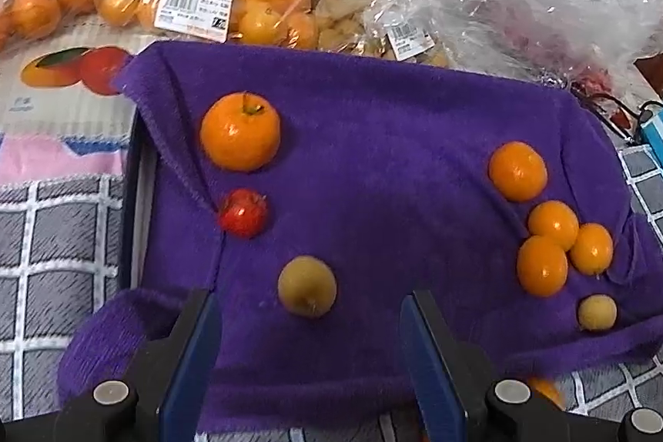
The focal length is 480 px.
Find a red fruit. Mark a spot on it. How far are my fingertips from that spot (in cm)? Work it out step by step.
Where the fingertips would meet: pixel (309, 305), depth ≈ 13.1 cm
Red fruit: pixel (243, 211), depth ≈ 22.7 cm
Ahead = object depth - fingertip depth = 22.7 - 13.1 = 9.6 cm
Right of the fingertips ≈ -3.2 cm
Down from the fingertips ≈ -2.0 cm
Distance = √(ahead² + right² + down²) = √(9.6² + (-3.2)² + (-2.0)²) = 10.3 cm
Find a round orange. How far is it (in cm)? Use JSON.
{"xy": [539, 259], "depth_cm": 24.6}
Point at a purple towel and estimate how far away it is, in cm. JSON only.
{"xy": [376, 183], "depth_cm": 28.1}
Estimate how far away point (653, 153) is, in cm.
37.3
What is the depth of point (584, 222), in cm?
30.3
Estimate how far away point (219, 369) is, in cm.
19.5
